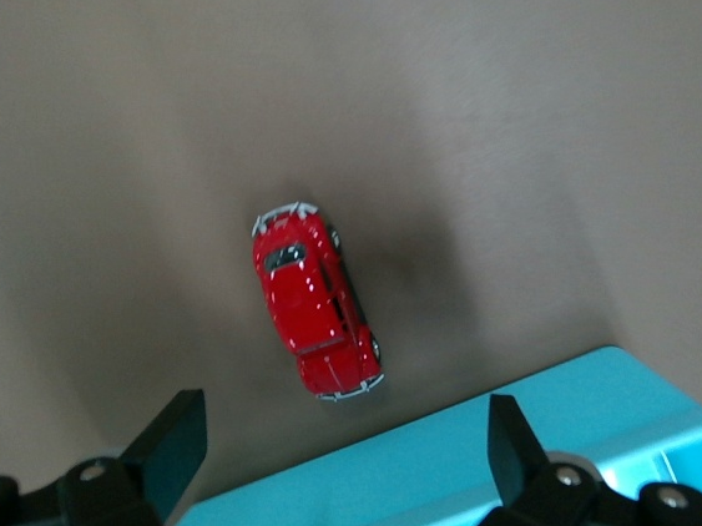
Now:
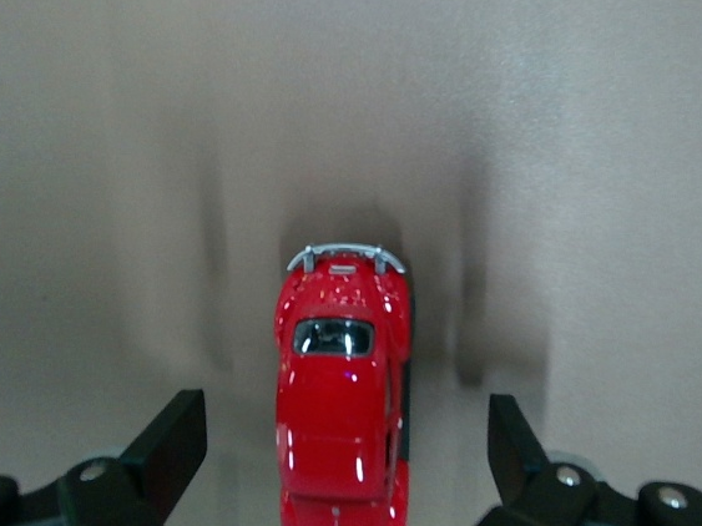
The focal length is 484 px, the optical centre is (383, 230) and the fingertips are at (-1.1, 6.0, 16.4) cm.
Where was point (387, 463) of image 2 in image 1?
[340, 317]
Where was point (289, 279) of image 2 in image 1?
[255, 241]
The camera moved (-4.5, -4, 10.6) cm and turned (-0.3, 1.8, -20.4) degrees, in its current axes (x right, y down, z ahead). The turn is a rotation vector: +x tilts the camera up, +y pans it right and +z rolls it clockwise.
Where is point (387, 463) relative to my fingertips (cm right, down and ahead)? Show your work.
Match in image 1: (340, 317)
Lens distortion: small
Corrected for the turn = (340, 317) rotated by (0.3, -1.8, 20.4) degrees = (298, 292)
Disparity in y = 292 - 463 = -171 px
Pixels from centre = 292 - 230 = 62 px
Depth = (focal length * move down - pixels from centre * move ahead) / disparity = (484 * (-4) - 62 * 10.6) / (-171) = (-1936 - 657.2) / (-171) = -2593.2 / (-171) = 15.2 cm
Right of the camera = (x - centre x) * depth / focal length = (387 - 383) * 15.2 / 484 = 0.1 cm
Down from the camera = (y - centre y) * depth / focal length = (463 - 230) * 15.2 / 484 = 7.3 cm
From the fingertips = (right, down, depth) - fingertips = (0.1, 7.3, 15.2) - (-1.1, 6.0, 16.4) = (1.2, 1.3, -1.2) cm
Between the fingers? maybe
